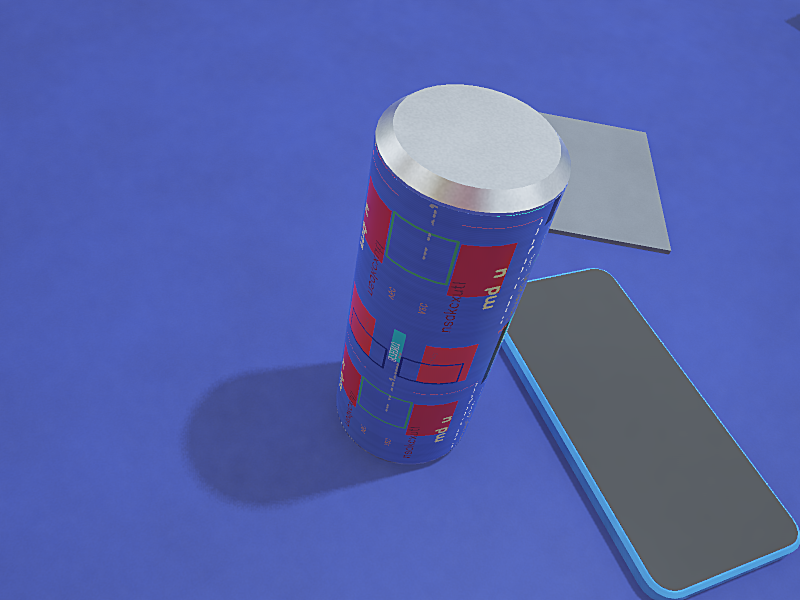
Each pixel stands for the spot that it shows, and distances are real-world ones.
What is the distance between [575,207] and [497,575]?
207 mm

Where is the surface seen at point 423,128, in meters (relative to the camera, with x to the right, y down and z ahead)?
(0.006, -0.044, 0.188)

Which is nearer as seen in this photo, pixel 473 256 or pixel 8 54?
pixel 473 256

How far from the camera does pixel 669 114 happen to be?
46.8 cm

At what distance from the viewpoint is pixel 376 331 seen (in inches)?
8.74

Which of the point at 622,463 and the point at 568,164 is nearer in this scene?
the point at 568,164

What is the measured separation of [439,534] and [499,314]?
0.092 m

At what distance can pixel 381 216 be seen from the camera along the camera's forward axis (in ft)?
0.635

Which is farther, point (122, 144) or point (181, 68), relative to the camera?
point (181, 68)

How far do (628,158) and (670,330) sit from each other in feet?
0.419

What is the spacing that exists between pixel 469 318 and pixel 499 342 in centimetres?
2.9

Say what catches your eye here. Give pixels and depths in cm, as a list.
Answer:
- can [442, 262]: 18.9 cm

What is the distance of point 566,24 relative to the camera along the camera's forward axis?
52.9 cm

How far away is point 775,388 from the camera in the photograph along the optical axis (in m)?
0.326

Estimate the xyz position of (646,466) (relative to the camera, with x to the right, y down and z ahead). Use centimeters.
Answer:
(9.5, 6.4, 27.9)

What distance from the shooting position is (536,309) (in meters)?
0.325

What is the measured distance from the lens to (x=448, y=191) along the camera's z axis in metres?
0.175

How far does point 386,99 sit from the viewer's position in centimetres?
43.2
